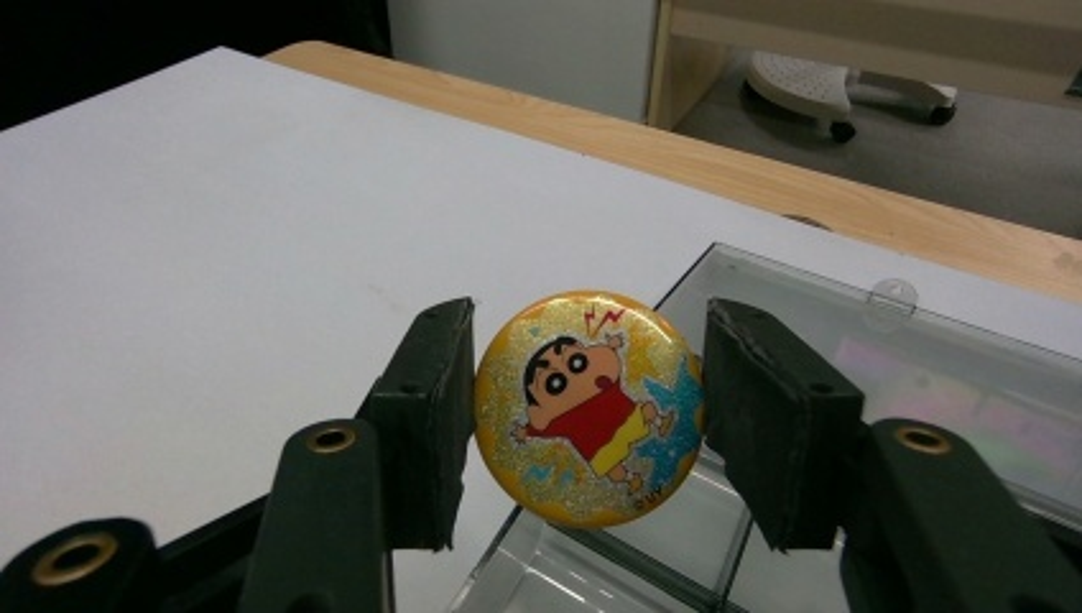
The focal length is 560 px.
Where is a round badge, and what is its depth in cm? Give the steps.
Pixel: (588, 412)
Edge pixels: (589, 292), (589, 527)
Span in pixels = 527 - 292 = 235 px
Real span ≈ 3.8 cm
Distance = focal length · real span / span in pixels = 560 · 3.8 / 235 = 9.1 cm
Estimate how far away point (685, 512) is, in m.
0.198
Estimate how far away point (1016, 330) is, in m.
0.259
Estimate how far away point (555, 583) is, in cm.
18.2
